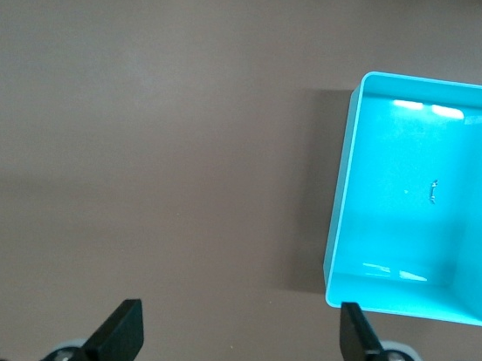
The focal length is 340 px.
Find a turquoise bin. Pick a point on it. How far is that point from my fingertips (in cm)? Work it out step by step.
Where the fingertips would meet: pixel (244, 308), depth ≈ 16.4 cm
Turquoise bin: pixel (437, 160), depth ≈ 53.8 cm
Forward = object depth - fingertip depth = 53.8 - 16.4 = 37.4 cm
Right of the fingertips ≈ 28.5 cm
Down from the fingertips ≈ -10.0 cm
Distance = √(forward² + right² + down²) = √(37.4² + 28.5² + (-10.0)²) = 48.1 cm
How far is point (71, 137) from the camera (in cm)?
54.8
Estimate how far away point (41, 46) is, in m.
0.526
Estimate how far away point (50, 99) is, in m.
0.539
